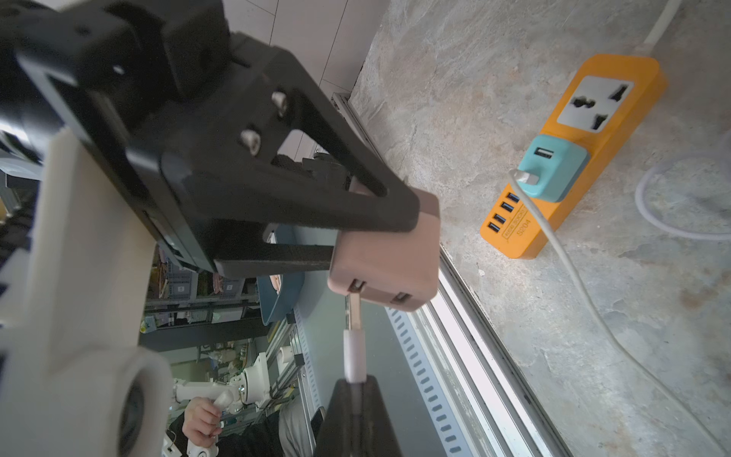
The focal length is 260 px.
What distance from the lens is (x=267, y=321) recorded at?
76.1cm

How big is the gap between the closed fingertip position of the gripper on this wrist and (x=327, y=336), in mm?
542

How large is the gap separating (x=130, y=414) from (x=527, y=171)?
0.837 feet

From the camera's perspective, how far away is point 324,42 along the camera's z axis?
1.806 ft

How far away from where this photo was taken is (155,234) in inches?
4.17

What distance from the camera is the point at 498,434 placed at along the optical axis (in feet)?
0.922

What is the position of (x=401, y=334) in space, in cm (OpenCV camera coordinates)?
(7.5, 13.8, 40.9)

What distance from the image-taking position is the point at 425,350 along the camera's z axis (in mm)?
366

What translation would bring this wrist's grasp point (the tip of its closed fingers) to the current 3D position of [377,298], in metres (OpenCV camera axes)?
(0.009, -0.028, 0.013)

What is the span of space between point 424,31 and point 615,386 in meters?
0.462

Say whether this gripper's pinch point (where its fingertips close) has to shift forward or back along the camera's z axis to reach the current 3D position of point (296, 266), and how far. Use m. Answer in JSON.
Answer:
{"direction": "forward", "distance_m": 0.041}

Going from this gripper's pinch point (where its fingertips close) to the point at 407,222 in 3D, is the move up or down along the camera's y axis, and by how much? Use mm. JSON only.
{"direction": "up", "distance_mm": 58}

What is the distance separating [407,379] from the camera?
0.394 metres

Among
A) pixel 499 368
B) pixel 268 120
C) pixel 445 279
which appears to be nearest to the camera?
pixel 268 120

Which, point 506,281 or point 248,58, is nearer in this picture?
point 248,58

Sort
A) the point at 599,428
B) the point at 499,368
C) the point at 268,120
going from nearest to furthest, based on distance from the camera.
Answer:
the point at 268,120 → the point at 599,428 → the point at 499,368

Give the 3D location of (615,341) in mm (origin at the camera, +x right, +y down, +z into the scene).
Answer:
(212, 74, 206)

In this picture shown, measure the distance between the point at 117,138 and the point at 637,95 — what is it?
296mm

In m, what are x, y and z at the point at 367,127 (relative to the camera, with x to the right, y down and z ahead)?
(0.027, -0.213, 0.512)

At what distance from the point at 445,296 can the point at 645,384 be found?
0.183m

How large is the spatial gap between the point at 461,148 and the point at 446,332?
0.227 meters

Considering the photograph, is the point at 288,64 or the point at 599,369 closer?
the point at 288,64

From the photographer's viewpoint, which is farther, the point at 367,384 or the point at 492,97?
the point at 492,97

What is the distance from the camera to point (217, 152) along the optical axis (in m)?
0.073

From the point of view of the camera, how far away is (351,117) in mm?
549

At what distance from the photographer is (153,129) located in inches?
2.76

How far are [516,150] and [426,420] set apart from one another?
1.130ft
